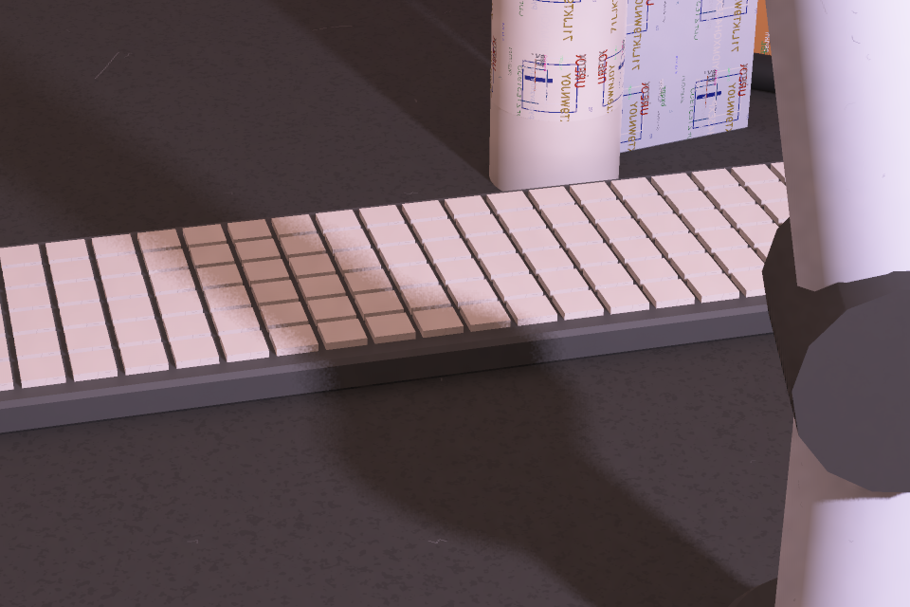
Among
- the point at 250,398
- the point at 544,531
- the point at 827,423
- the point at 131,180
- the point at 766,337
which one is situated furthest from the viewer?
the point at 131,180

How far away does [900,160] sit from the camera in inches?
19.79

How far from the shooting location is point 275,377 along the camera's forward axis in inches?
30.61

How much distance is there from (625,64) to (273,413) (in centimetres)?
28.2

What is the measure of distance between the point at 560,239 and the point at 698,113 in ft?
0.517

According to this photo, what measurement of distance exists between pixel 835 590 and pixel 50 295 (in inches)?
14.93

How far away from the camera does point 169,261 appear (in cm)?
84.6

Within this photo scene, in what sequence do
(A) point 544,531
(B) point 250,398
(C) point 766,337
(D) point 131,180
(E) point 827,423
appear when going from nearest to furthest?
1. (E) point 827,423
2. (A) point 544,531
3. (B) point 250,398
4. (C) point 766,337
5. (D) point 131,180

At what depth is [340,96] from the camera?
1.043 m

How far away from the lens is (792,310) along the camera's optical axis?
1.765ft

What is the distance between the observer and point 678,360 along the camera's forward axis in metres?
0.812

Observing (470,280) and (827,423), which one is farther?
(470,280)

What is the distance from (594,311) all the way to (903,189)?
0.313m

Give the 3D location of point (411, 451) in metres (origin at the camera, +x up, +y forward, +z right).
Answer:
(-0.054, 0.752, -0.016)

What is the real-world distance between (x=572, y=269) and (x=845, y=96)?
35.1cm

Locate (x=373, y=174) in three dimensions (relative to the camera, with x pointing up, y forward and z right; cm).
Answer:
(6.0, 96.2, -3.8)

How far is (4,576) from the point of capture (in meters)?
0.684

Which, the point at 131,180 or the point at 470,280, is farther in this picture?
the point at 131,180

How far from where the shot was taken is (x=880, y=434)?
1.732 ft

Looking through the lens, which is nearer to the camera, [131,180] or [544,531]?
[544,531]

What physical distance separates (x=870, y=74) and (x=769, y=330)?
34.3 centimetres

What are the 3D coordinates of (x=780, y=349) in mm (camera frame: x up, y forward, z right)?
(-12, 545, 86)

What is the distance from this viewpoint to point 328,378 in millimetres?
784
